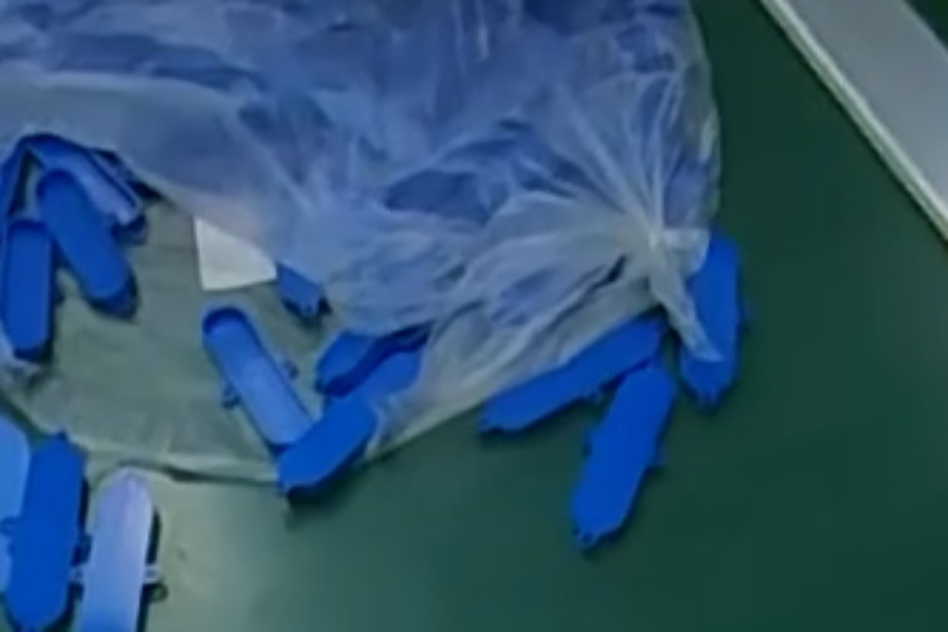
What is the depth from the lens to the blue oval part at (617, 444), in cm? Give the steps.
Opposite edges: (648, 362), (594, 548)
True size across the view ≈ 4.9 cm
Apparent size = √((648 − 594)² + (548 − 362)²) = 194 px
Focal length ≈ 1580 px
Distance from the camera = focal length × true size ÷ apparent size = 1580 × 4.9 ÷ 194 = 39.9 cm
